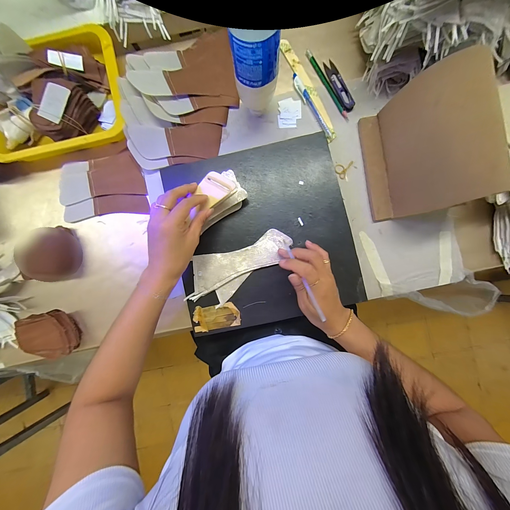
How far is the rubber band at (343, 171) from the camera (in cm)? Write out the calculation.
Edges: (353, 161), (339, 178)
Actual size ≈ 4.0 cm
Size in the image = √((353 - 339)² + (178 - 161)²) = 22 px
Focal length ≈ 220 px
Depth = focal length · actual size / size in the image = 220 · 4.0 / 22 = 40.0 cm
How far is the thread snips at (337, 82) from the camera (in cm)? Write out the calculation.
Edges: (324, 62), (350, 112)
Actual size ≈ 10.2 cm
Size in the image = √((350 - 324)² + (112 - 62)²) = 56 px
Depth = focal length · actual size / size in the image = 220 · 10.2 / 56 = 40.1 cm
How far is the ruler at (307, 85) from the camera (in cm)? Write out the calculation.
Edges: (280, 41), (332, 141)
Actual size ≈ 20.6 cm
Size in the image = √((332 - 280)² + (141 - 41)²) = 113 px
Depth = focal length · actual size / size in the image = 220 · 20.6 / 113 = 40.1 cm
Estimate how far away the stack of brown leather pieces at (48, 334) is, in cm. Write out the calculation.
Edges: (14, 334), (82, 334)
Actual size ≈ 12.5 cm
Size in the image = 82 - 14 = 68 px
Depth = focal length · actual size / size in the image = 220 · 12.5 / 68 = 40.4 cm
